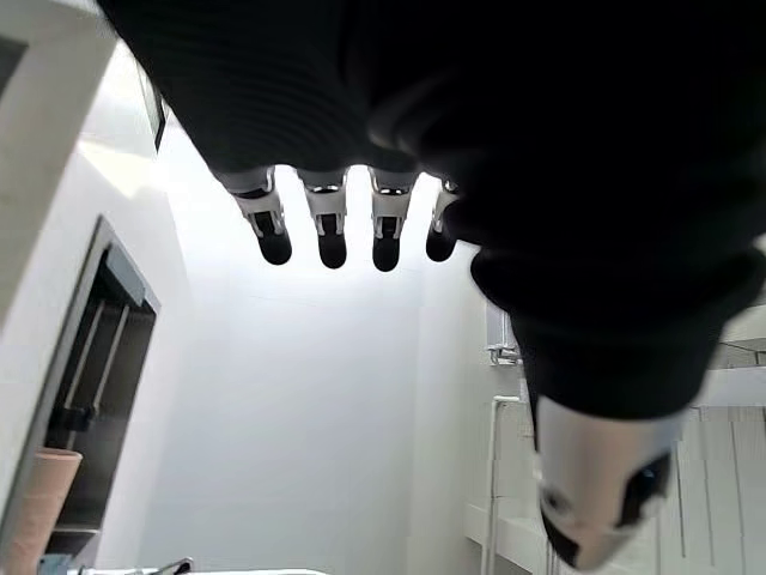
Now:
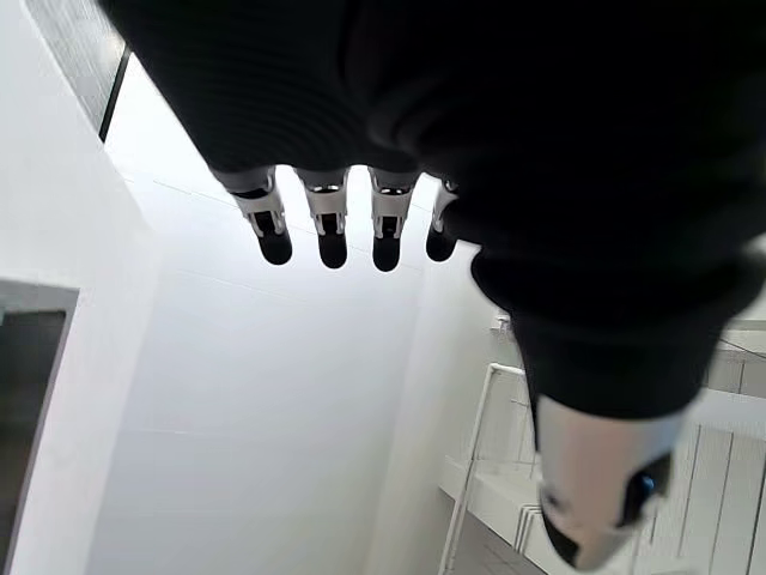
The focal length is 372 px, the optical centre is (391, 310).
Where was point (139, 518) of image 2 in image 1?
out of view
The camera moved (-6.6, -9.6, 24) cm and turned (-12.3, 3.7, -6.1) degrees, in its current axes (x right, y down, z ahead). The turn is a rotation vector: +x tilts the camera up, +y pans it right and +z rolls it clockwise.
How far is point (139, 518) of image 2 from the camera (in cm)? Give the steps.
Match in image 1: out of view, so can't triangulate
Estimated depth ≈ 111.8 cm
